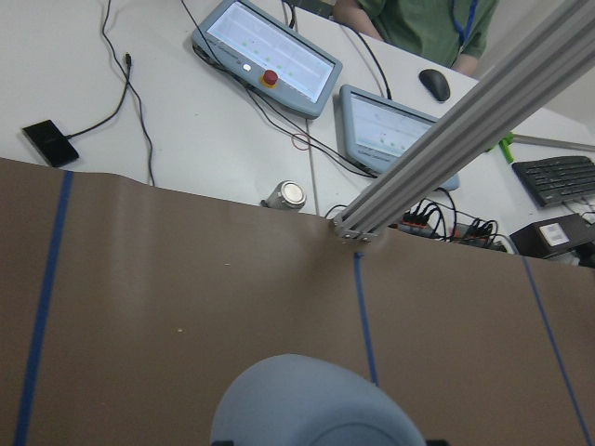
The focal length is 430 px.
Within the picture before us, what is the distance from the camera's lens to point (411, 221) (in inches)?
32.04

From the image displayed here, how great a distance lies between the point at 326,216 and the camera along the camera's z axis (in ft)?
2.386

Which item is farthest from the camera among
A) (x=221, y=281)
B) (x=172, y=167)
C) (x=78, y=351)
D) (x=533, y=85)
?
(x=172, y=167)

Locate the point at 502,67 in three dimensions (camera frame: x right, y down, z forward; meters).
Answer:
(0.196, -0.151, 0.411)

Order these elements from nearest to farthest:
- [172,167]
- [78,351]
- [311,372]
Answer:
[311,372] → [78,351] → [172,167]

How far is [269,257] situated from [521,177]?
2.652 feet

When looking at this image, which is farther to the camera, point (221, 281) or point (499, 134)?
point (221, 281)

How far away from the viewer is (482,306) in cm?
76.6

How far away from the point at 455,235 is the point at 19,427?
752 mm

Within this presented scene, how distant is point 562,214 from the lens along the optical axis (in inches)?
44.42

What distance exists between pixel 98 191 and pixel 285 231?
0.839 ft

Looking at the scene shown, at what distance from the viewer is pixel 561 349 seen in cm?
82.0

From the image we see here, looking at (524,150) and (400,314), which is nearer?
(400,314)

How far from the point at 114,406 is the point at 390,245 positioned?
47.5 cm

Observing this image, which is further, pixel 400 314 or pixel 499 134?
pixel 400 314

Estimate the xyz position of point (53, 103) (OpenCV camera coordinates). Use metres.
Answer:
(-0.343, -0.170, 0.604)

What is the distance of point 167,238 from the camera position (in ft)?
1.769

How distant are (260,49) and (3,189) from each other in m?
0.516

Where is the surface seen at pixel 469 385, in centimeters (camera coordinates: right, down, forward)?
(26.8, 24.9, 66.9)

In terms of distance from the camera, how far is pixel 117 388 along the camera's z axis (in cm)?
43.6

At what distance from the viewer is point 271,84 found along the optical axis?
785 mm

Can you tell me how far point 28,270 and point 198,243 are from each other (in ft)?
0.619

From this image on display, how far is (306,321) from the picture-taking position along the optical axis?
1.904ft
